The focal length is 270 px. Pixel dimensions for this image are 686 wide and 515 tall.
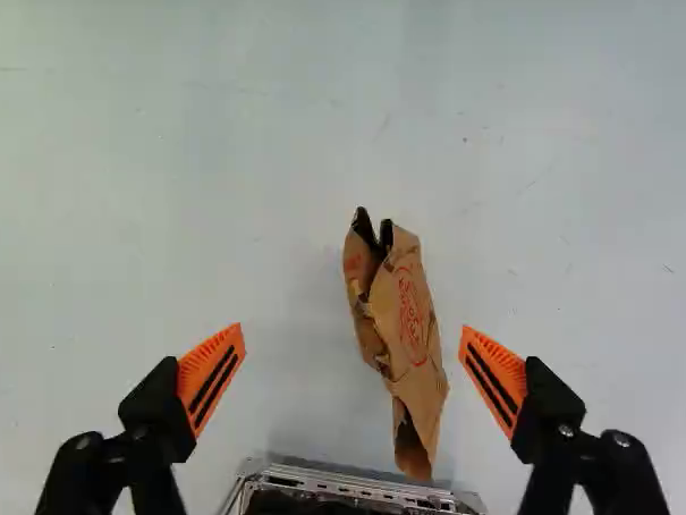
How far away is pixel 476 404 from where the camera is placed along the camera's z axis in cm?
64.8

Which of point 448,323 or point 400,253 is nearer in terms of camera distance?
point 400,253

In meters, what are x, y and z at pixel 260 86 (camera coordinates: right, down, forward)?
(-0.216, -0.444, 0.742)

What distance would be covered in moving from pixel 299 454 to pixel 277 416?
11.1 cm

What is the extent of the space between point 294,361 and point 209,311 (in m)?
0.265

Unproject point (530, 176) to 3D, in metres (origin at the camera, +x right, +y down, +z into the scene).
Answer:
(0.471, -0.204, 0.676)

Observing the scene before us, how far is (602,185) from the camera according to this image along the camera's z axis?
2.177 ft

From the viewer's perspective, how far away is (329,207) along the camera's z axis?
713 millimetres

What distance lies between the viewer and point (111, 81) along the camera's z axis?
0.776m

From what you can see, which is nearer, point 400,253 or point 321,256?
point 400,253

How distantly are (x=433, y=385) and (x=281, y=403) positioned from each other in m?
0.416

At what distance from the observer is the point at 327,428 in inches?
26.29

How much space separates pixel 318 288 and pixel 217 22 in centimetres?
75.3

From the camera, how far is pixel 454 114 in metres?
0.700

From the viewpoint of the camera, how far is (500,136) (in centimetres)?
68.8

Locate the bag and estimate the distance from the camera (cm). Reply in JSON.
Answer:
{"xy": [407, 319], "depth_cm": 47.2}

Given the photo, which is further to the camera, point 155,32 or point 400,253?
point 155,32

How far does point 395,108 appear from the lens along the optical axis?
2.333 feet
